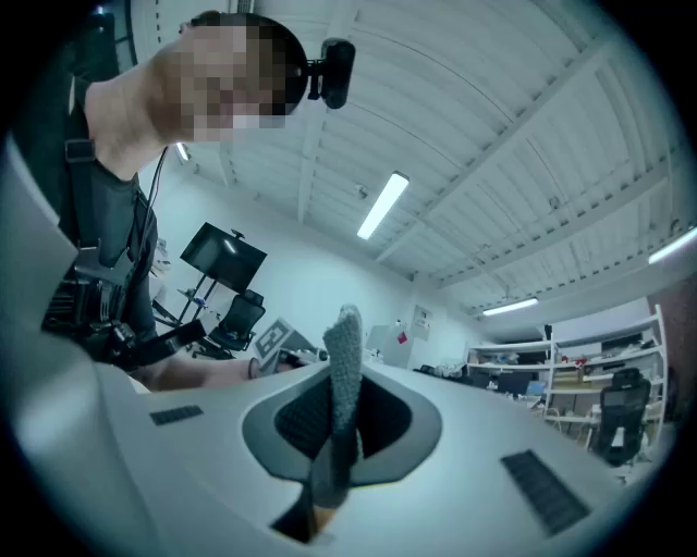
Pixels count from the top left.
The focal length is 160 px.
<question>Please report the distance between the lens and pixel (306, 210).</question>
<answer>Around 2.81m.</answer>
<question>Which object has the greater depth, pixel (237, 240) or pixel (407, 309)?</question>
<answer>pixel (407, 309)</answer>
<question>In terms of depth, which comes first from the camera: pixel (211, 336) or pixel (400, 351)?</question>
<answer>Closer: pixel (211, 336)</answer>
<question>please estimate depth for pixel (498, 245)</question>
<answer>Around 2.00m.</answer>
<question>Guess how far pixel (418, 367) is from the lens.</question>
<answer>2.69m from the camera.</answer>
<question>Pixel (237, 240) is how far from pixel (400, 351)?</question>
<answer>About 3.08m.</answer>
